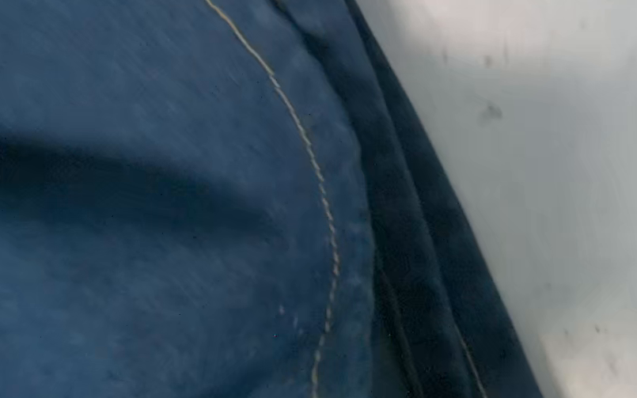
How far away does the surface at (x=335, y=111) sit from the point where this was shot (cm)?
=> It's 13 cm away.
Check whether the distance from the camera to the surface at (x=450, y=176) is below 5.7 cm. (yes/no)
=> no
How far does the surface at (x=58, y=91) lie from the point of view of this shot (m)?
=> 0.15 m from the camera.
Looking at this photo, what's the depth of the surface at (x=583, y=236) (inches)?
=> About 5 in.
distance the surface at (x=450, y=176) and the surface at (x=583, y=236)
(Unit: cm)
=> Close to 3 cm.
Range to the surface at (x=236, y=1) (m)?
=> That's 0.14 m.
